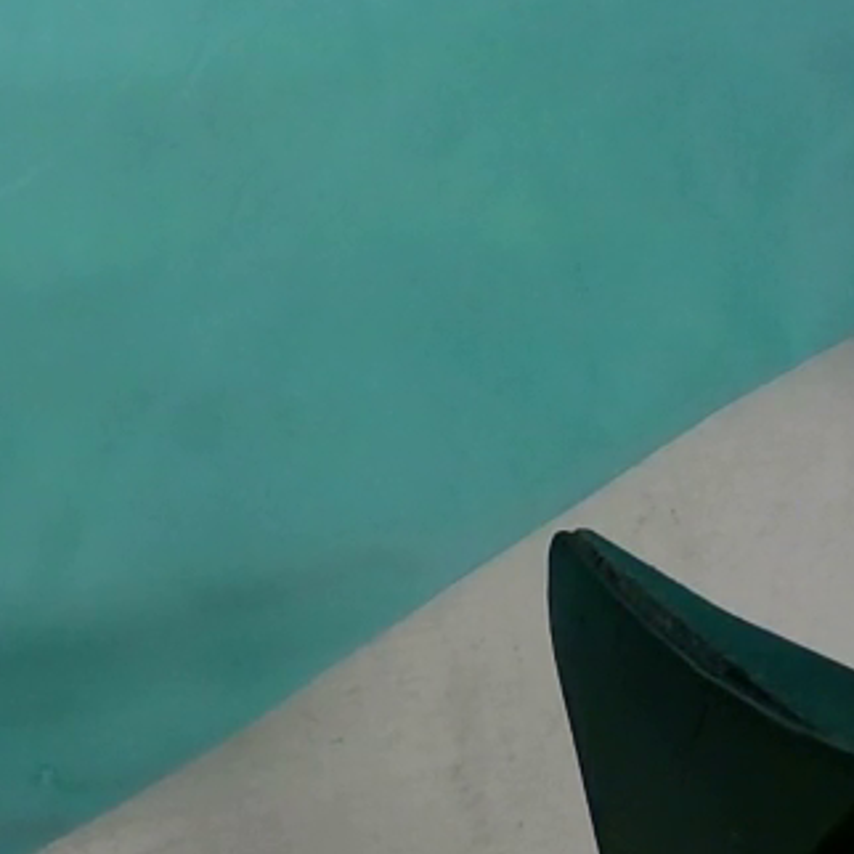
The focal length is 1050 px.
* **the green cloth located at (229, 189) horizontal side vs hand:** left
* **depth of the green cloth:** 10.8 inches
